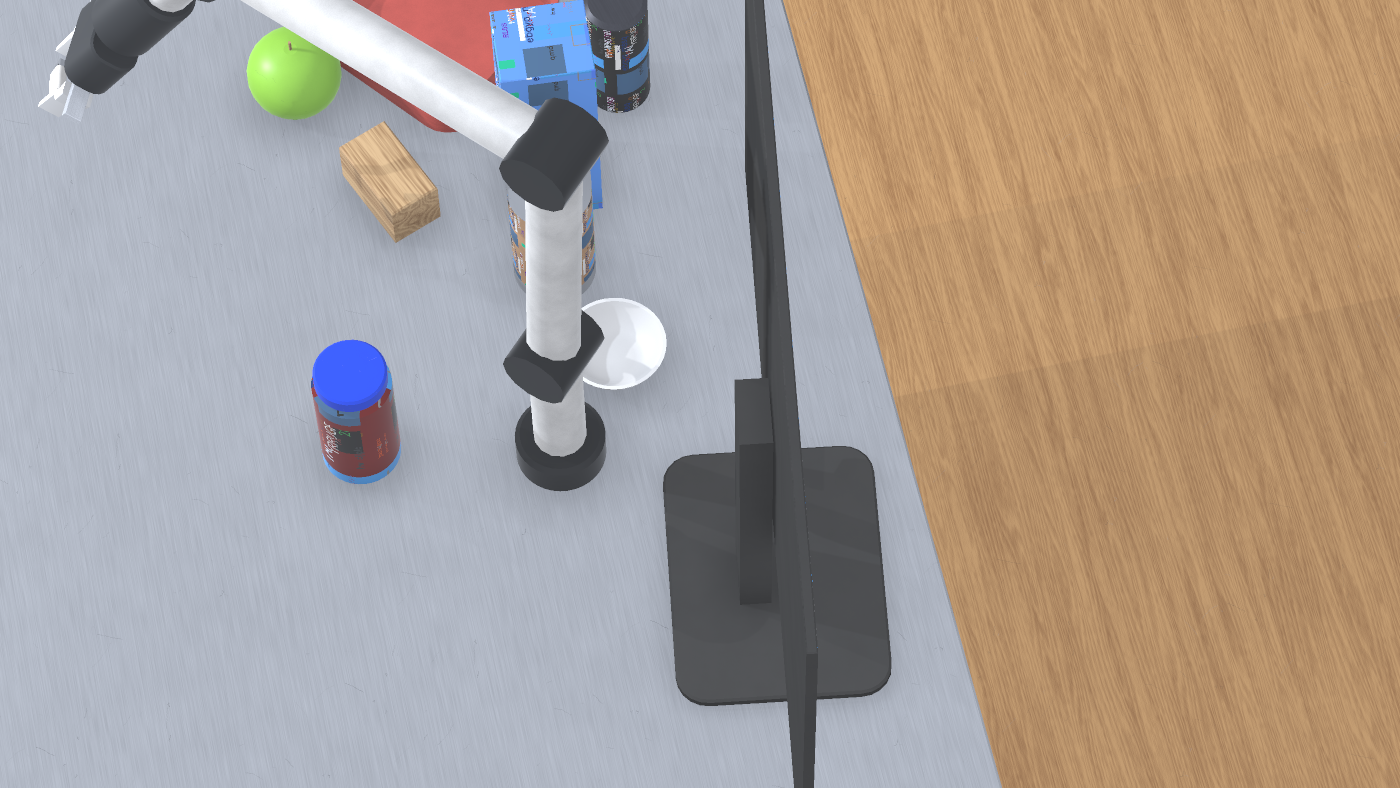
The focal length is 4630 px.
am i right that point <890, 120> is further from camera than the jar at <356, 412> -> Yes.
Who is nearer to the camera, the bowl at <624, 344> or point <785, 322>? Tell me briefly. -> Point <785, 322>, it seems.
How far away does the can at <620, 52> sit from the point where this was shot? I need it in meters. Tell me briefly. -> Somewhere near 3.80 meters.
